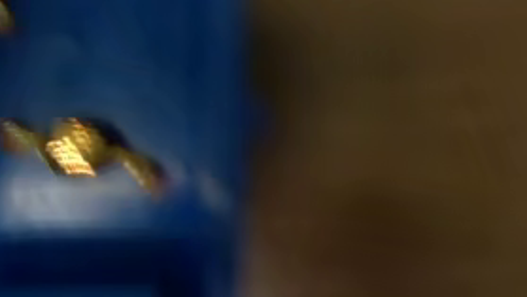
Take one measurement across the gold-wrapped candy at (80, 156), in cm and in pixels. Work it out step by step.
Real size ≈ 2.0 cm
Endpoints: (77, 176), (87, 122)
Size in pixels = √((87 − 77)² + (176 − 122)²) = 55 px
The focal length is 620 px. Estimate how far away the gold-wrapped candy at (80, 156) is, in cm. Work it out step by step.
Depth = focal length × real size ÷ size in pixels = 620 × 2.0 ÷ 55 = 22.5 cm
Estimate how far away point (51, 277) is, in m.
0.230
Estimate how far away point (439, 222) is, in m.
0.242
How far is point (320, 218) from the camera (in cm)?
23.8
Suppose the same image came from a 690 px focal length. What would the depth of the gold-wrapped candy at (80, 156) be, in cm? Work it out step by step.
Depth = focal length × real size ÷ size in pixels = 690 × 2.0 ÷ 55 = 25.1 cm
